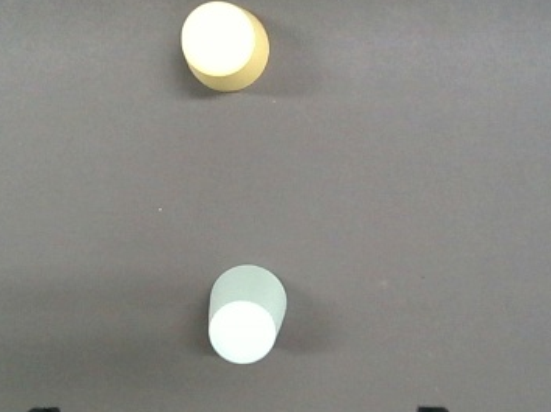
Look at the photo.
> How far back from the lens is the spot at pixel (x=89, y=123)?
a: 0.56 m
b: 1.21 m
c: 2.57 m
a
> How much distance separates the camera from the spot at pixel (x=315, y=271)?
a: 0.58 m
b: 0.33 m
a
> Please tell me the depth of the spot at pixel (x=235, y=50) as seen from the camera.
a: 0.46 m
b: 0.87 m
a
> What distance is the spot at pixel (x=419, y=261) from the camera at?
a: 0.58 m
b: 0.27 m
a
